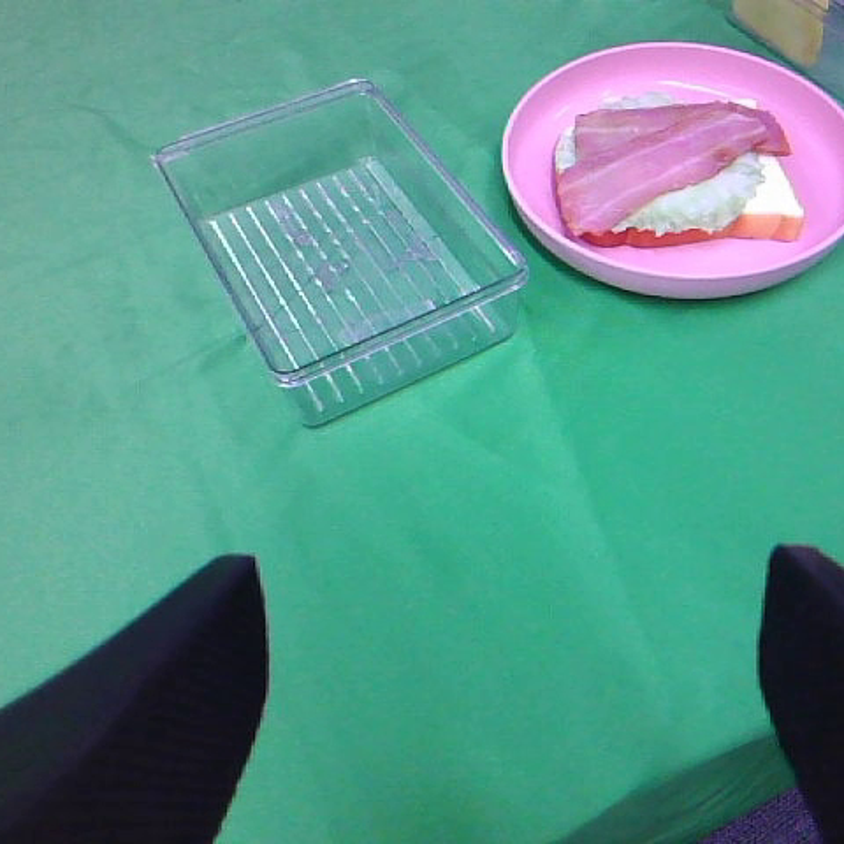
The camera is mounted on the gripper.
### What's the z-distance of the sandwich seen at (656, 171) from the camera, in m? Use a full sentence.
From the viewpoint of this photo, the sandwich seen at (656, 171) is 0.491m away.

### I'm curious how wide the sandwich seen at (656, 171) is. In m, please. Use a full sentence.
The width of the sandwich seen at (656, 171) is 0.131m.

